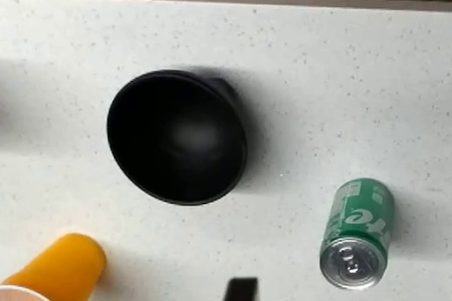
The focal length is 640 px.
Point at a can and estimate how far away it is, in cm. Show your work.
Position in the image: (363, 210)
Edge pixels: (326, 228), (390, 239)
Size in the image = √((390 − 326)² + (239 − 228)²) = 65 px
True size ≈ 5.4 cm
Distance from the camera = focal length × true size ÷ size in the image = 640 × 5.4 ÷ 65 = 53.2 cm
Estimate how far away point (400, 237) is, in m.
0.629
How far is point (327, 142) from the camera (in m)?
0.587
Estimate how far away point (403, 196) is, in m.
0.605
